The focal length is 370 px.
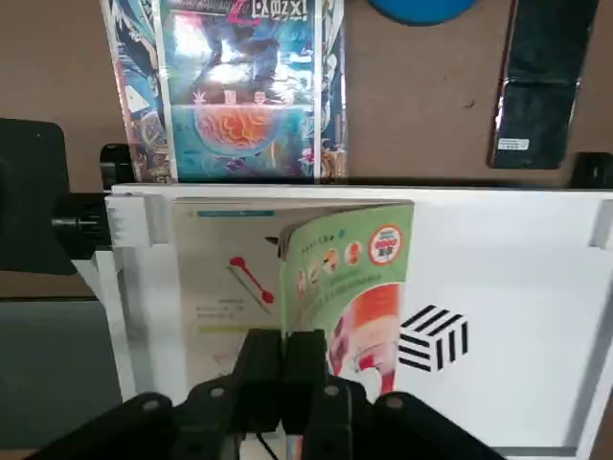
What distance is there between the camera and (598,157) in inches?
14.16

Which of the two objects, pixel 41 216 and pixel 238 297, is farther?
pixel 41 216

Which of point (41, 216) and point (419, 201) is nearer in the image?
point (419, 201)

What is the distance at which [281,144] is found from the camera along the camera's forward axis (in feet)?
1.171

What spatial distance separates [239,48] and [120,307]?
0.236 metres

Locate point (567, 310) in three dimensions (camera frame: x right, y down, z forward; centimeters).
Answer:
(21.5, 6.3, 30.6)

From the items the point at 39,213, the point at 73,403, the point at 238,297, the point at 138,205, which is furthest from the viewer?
the point at 73,403

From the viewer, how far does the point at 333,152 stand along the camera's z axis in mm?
368

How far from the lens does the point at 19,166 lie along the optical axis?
0.372m

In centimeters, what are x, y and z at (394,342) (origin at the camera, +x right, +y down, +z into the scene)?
(6.6, 8.4, 28.7)

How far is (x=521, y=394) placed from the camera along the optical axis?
332 millimetres

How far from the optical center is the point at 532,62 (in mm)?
347

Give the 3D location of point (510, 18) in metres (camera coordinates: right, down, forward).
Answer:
(0.186, -0.200, 0.340)

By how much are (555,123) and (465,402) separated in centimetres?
28.4

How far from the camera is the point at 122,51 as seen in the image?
0.336 metres

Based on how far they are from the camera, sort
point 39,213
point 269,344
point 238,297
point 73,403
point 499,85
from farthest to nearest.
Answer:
point 73,403 > point 39,213 > point 499,85 > point 238,297 > point 269,344

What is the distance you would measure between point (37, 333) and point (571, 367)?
0.553m

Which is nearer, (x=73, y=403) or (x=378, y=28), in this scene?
(x=378, y=28)

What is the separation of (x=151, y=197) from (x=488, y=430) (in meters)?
0.361

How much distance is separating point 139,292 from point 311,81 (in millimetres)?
237

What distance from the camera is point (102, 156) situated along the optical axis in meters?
0.339

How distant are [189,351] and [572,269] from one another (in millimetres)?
313

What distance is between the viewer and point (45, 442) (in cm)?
47.4
